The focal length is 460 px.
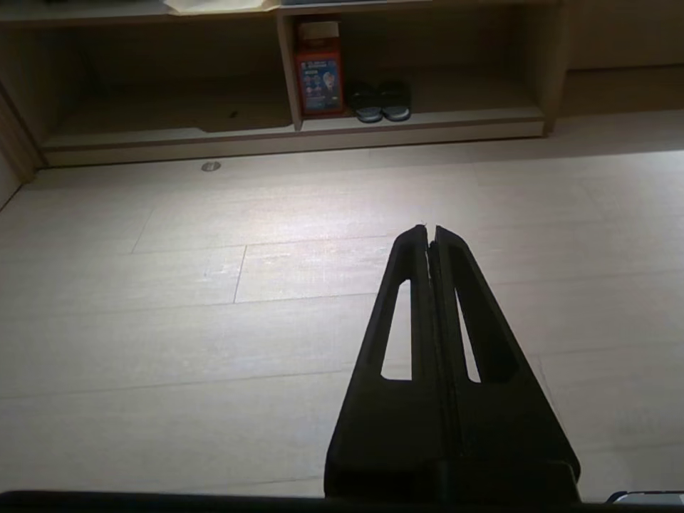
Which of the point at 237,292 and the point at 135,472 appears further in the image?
the point at 237,292

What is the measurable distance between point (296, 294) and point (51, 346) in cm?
50.8

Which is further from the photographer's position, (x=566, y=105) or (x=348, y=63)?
(x=348, y=63)

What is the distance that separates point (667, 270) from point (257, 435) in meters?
0.948

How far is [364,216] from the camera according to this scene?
1235mm

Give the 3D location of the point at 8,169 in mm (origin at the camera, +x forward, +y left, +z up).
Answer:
(1437, 962, 251)

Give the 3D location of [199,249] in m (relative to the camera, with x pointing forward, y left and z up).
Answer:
(1.188, 0.349, 0.018)

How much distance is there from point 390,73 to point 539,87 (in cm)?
57.1

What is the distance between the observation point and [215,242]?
1206 mm

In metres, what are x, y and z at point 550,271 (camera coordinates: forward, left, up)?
(1.016, -0.478, -0.034)

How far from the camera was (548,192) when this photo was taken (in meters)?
1.242

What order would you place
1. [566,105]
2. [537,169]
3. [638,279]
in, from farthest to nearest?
[566,105], [537,169], [638,279]

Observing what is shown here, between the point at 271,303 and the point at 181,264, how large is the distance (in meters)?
0.273

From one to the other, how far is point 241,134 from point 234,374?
83.8 centimetres

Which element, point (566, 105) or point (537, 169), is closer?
point (537, 169)

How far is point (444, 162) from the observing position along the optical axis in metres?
1.404

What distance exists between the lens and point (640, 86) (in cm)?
167.7

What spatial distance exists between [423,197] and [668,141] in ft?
2.815

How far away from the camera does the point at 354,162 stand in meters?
1.436

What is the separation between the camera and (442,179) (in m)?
1.332

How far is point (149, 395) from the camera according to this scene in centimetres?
89.8

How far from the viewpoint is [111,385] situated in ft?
3.024

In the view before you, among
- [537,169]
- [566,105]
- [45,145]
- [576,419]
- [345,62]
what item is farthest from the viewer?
[345,62]
